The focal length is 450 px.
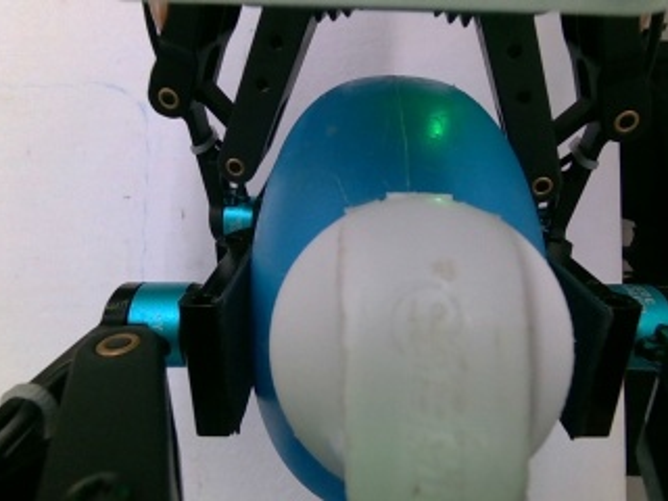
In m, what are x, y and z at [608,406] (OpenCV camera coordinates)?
(0.050, 0.028, 0.080)

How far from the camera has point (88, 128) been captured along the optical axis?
30.6 centimetres

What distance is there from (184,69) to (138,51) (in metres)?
0.206

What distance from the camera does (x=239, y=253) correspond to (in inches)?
3.88

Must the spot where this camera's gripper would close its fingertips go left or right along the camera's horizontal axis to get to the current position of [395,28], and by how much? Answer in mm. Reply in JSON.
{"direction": "right", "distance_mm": 26}

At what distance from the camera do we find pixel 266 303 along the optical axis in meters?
0.086

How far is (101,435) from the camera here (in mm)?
56

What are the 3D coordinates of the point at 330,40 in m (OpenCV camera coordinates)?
(-0.002, -0.136, 0.293)

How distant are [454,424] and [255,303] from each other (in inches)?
1.92

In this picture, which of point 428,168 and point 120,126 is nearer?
point 428,168

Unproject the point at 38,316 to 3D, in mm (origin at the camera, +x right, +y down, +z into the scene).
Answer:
(-195, 44, 304)

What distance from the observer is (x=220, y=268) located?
0.093 metres

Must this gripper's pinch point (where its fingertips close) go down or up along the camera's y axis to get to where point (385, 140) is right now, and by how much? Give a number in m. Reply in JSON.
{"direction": "up", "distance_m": 0.027}

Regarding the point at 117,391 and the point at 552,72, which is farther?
the point at 552,72

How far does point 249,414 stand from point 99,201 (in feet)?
0.560

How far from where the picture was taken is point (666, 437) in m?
0.067

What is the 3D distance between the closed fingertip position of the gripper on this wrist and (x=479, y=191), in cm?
4.0

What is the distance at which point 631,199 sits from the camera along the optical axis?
1.444 ft

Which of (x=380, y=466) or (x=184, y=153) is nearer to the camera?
(x=380, y=466)

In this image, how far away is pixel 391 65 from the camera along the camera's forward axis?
28.9cm

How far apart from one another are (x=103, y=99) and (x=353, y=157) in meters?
0.288

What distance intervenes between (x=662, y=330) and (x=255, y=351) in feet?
0.248

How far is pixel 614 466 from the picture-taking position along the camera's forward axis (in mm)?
270

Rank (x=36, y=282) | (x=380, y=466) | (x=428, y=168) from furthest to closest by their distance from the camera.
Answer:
(x=36, y=282)
(x=428, y=168)
(x=380, y=466)

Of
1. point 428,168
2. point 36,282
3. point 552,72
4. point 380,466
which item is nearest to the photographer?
point 380,466

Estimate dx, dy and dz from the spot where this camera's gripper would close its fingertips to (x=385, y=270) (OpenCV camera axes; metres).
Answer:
(-0.007, -0.005, -0.055)
